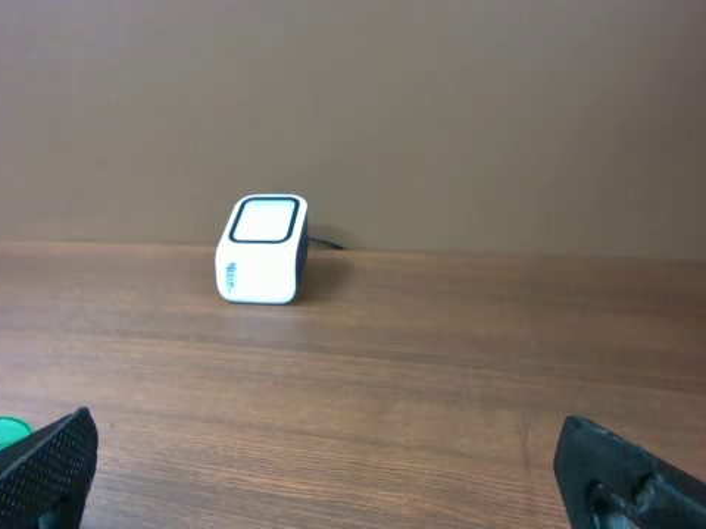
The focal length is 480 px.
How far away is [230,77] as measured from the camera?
569mm

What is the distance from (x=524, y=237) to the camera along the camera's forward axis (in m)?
0.612

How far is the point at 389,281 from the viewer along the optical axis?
567 millimetres

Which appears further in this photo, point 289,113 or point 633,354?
point 289,113

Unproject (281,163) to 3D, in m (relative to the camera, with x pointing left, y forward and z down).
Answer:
(0.092, 0.611, -0.130)

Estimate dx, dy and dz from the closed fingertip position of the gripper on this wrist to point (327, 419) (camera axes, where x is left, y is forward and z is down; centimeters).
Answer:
(1.4, 26.8, 8.4)

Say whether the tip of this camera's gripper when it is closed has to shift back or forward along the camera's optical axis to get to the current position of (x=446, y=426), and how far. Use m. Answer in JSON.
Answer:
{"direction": "forward", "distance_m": 0.260}

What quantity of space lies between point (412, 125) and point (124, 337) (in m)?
0.396

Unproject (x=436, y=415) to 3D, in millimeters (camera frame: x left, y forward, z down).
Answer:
(-63, 366, 114)

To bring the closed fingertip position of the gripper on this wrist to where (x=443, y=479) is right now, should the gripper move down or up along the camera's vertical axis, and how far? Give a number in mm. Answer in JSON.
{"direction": "down", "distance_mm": 105}

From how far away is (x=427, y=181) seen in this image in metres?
0.596

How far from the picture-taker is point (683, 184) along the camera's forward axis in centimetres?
55.8

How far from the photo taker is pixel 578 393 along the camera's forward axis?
387mm

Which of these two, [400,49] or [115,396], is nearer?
[115,396]

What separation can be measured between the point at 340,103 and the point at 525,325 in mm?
324

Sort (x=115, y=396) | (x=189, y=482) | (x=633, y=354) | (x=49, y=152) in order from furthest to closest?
(x=49, y=152) → (x=633, y=354) → (x=115, y=396) → (x=189, y=482)

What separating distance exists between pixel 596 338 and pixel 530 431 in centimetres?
15.2

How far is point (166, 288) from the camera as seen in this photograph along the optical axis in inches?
22.08

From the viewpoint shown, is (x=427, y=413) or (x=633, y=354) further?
(x=633, y=354)

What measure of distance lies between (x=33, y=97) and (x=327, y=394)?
573 mm

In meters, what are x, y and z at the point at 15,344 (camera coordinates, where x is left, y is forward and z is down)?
(0.341, 0.461, 0.081)

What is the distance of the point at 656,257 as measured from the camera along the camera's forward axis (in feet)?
1.971

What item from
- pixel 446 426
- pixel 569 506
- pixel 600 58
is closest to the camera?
pixel 569 506

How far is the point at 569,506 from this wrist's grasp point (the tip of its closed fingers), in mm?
48

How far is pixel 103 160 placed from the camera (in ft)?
2.104

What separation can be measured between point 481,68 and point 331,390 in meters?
0.382

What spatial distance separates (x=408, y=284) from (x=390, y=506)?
0.295 meters
